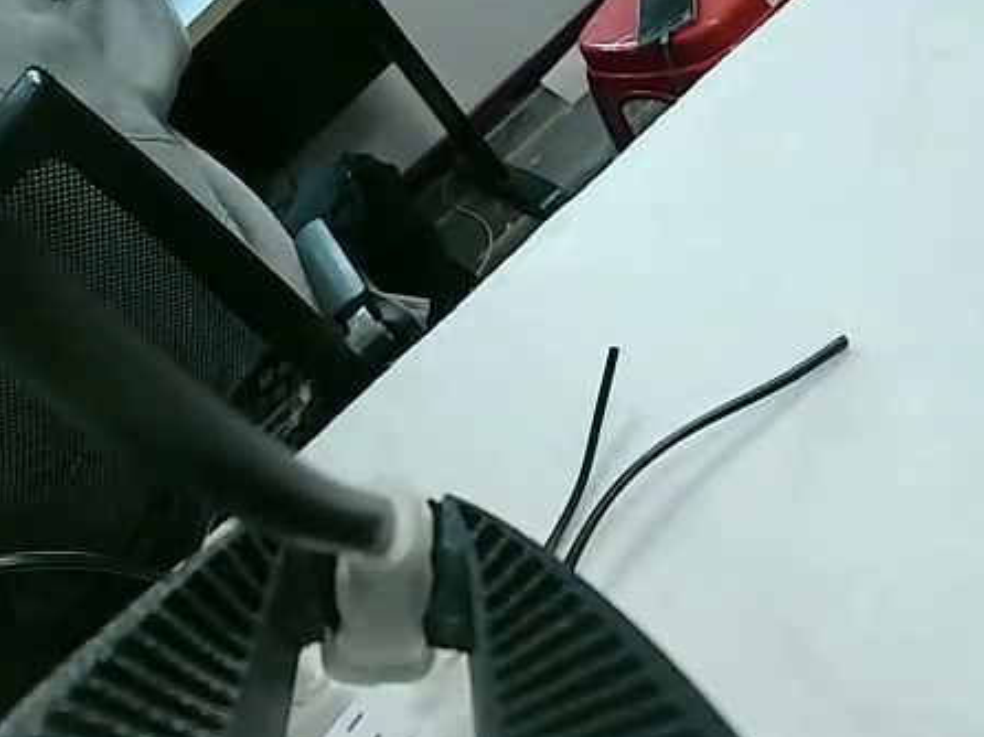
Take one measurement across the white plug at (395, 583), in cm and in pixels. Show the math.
Real size ≈ 1.2 cm
Endpoints: (336, 583), (431, 583)
Size in pixels = 431 - 336 = 95 px
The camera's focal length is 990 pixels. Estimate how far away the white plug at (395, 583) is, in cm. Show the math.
Distance from the camera = focal length × real size / size in pixels = 990 × 1.2 / 95 = 12.5 cm
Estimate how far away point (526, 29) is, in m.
1.971
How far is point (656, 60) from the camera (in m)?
1.063
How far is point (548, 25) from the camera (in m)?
1.978
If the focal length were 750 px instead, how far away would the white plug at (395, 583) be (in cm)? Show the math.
Distance from the camera = focal length × real size / size in pixels = 750 × 1.2 / 95 = 9.5 cm
